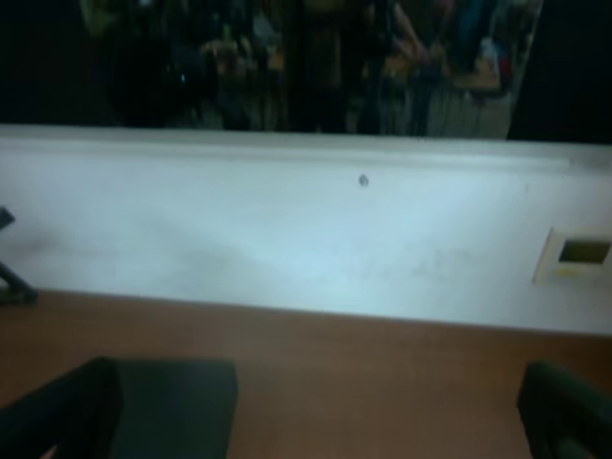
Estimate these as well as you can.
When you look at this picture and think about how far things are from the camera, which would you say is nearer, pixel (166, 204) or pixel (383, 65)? Pixel (383, 65)
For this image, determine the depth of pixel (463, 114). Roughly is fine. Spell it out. Six hundred ninety-two millimetres
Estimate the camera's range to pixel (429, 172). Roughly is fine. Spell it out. Seven hundred five millimetres
